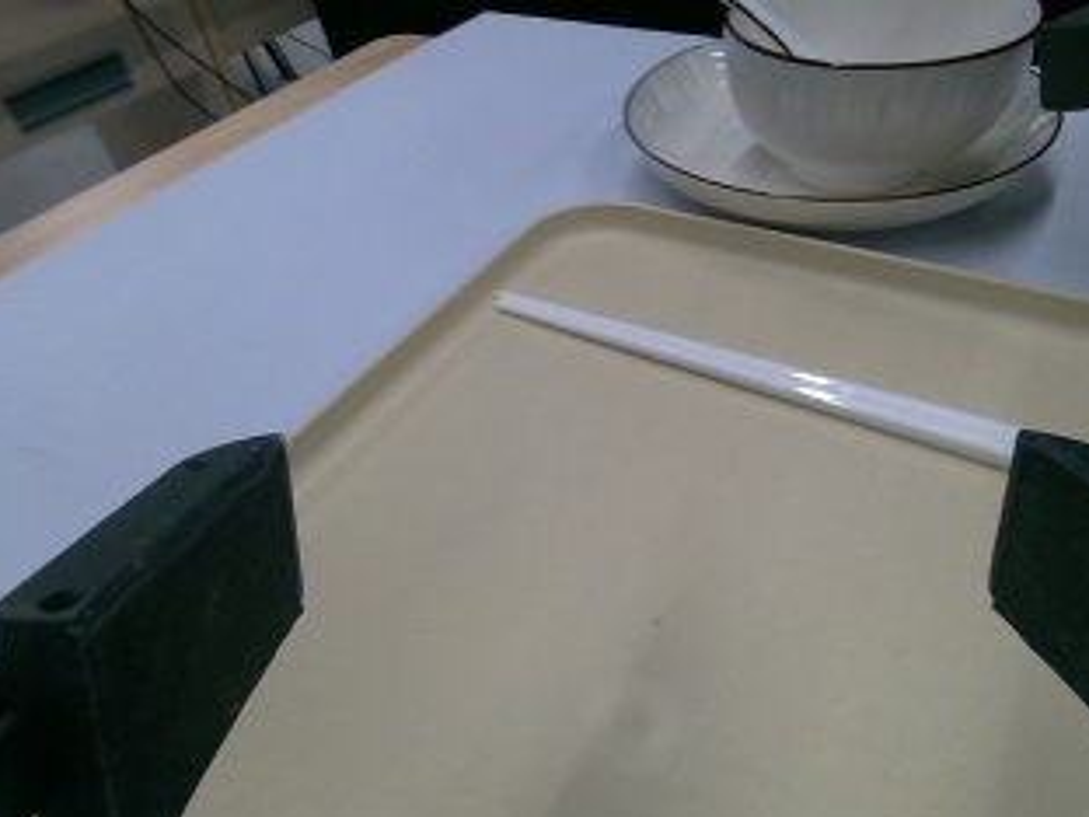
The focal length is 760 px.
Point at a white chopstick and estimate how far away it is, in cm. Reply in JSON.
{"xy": [972, 434], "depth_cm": 21.9}
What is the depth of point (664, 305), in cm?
27.9
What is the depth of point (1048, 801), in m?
0.15
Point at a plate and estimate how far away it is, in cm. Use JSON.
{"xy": [724, 155], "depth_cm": 33.8}
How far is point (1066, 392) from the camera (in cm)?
22.8
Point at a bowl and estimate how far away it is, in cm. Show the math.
Position in the image: (874, 113)
Endpoints: (734, 97), (1010, 97)
Size in the image = 1010 - 734 = 276 px
Real size ~ 9.6 cm
Distance from the camera = focal length * real size / size in the image = 760 * 9.6 / 276 = 26.4 cm
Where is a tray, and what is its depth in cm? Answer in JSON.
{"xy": [650, 633], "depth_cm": 18.7}
